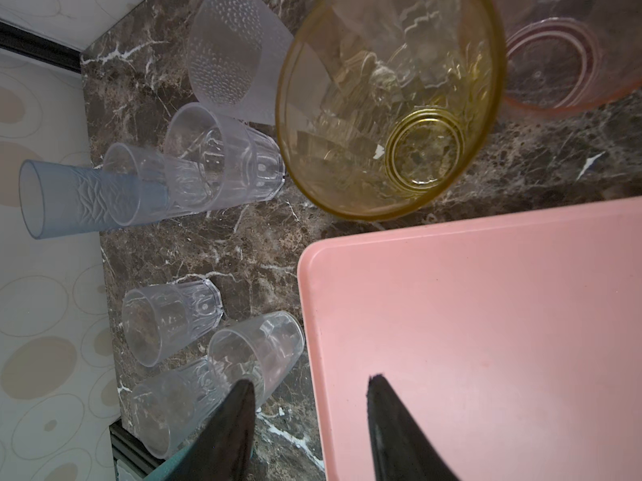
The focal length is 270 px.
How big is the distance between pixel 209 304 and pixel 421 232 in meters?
0.27

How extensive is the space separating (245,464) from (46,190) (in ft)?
1.14

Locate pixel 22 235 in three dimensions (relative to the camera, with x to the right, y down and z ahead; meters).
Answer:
(-0.544, -0.009, 0.473)

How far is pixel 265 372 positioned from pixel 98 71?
1.841 feet

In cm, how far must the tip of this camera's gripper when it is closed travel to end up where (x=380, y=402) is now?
2.6

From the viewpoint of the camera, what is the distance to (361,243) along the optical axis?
0.25 metres

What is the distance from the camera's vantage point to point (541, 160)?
185mm

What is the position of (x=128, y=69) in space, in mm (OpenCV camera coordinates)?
(-304, -252, 413)

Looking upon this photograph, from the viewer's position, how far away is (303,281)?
278 mm

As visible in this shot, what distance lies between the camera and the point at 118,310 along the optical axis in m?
0.52

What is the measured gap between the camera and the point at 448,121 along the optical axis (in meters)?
0.21

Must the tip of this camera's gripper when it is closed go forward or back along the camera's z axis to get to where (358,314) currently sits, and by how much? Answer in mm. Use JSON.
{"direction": "forward", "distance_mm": 164}

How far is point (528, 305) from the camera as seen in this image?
0.19 m

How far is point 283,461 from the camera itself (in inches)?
13.18

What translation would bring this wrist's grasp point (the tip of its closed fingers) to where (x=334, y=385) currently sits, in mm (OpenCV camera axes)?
(18, 90, 187)

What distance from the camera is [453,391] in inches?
8.85

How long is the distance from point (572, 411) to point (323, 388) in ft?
0.65

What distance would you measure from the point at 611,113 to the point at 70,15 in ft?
2.30

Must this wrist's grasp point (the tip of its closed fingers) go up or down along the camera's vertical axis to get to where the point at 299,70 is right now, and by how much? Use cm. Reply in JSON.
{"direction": "up", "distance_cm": 11.7}

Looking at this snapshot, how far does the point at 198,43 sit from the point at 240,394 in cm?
23.0

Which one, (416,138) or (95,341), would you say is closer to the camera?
(416,138)

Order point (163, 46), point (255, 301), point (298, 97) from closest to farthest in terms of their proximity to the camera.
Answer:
1. point (298, 97)
2. point (255, 301)
3. point (163, 46)

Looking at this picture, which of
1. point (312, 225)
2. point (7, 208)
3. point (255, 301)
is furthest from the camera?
point (7, 208)

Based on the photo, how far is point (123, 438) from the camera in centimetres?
56.4

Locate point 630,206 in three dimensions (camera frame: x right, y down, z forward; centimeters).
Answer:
(18.0, -1.9, 16.3)

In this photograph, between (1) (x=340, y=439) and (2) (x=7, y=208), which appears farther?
(2) (x=7, y=208)

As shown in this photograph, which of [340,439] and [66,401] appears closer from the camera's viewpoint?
[340,439]
